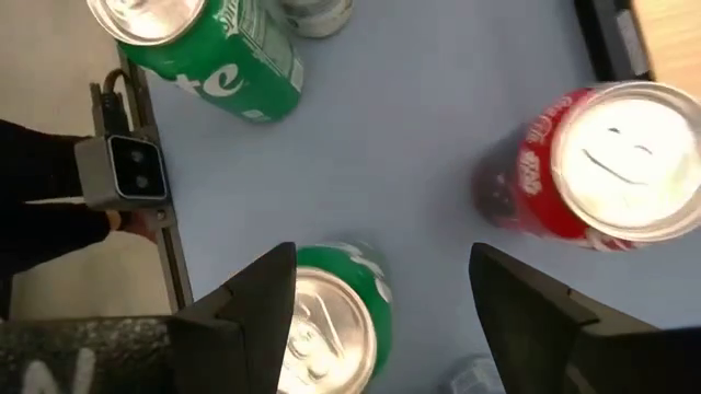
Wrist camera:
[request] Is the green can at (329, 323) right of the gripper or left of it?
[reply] It's left for the green can at (329, 323).
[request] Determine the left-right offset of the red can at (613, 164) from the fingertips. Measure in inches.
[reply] Close to 2.9 in right.
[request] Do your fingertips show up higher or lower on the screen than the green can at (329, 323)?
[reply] In the picture, the fingertips appear higher than the green can at (329, 323).
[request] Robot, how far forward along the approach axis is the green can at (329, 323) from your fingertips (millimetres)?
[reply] About 6 mm along the axis.
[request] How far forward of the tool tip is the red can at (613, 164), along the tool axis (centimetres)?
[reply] It's 1.5 cm.
